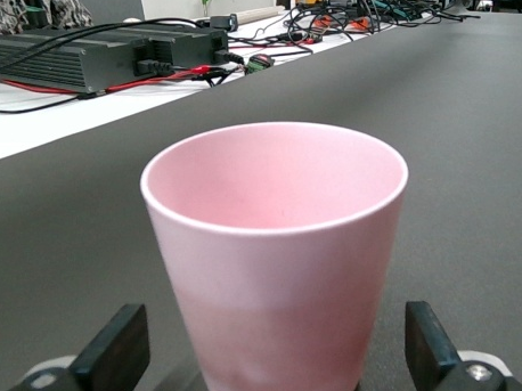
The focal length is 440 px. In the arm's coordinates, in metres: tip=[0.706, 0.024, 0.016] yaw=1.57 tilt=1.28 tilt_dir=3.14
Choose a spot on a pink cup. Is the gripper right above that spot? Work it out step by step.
Pink cup: pixel (274, 214)
Spot straight below the gripper: (280, 355)
Gap right in the picture ≈ 0.000 m
Gap up in the picture ≈ 0.017 m
Picture right, in the arm's axes = (cos(yaw), sin(yaw)) = (cos(1.57), sin(1.57)) = (0.001, 1.000)
Picture up, in the arm's axes = (-sin(yaw), cos(yaw)) = (-1.000, 0.001)
Move = gap right × picture right + gap up × picture up = 0.000 × (0.001, 1.000) + 0.017 × (-1.000, 0.001) = (-0.017, 0.000) m
Target = tip + move = (0.706, 0.024) + (-0.017, 0.000) = (0.689, 0.024) m
Length of the move = √((-0.017)² + 0.000²) = 0.017 m
Lined up (within 0.02 m)? 0.017 < 0.02, so yes
